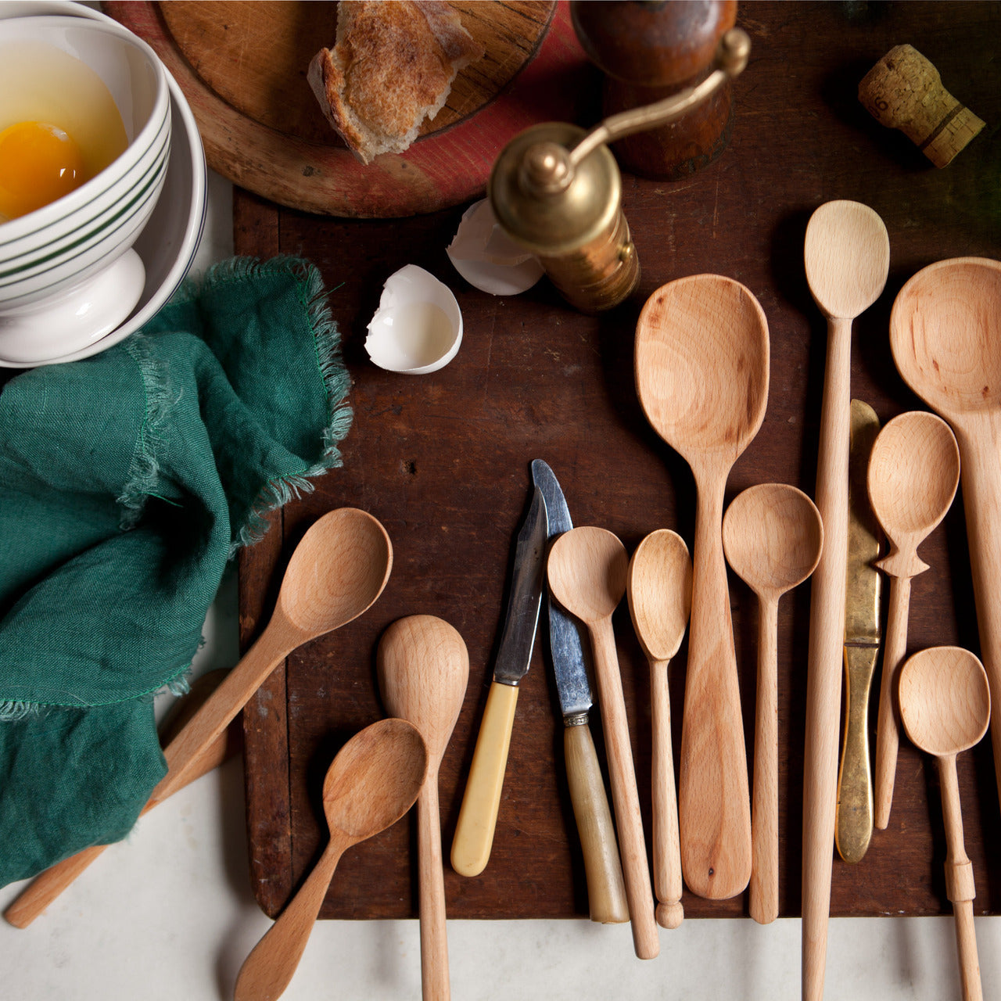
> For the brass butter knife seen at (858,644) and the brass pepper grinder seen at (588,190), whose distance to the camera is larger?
Farther: the brass butter knife
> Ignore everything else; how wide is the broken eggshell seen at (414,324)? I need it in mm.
Something like 44 millimetres.
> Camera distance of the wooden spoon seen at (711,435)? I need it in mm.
456 millimetres.
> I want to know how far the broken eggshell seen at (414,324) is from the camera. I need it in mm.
It's roughly 473 millimetres from the lens.
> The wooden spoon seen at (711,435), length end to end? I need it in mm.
around 253 millimetres
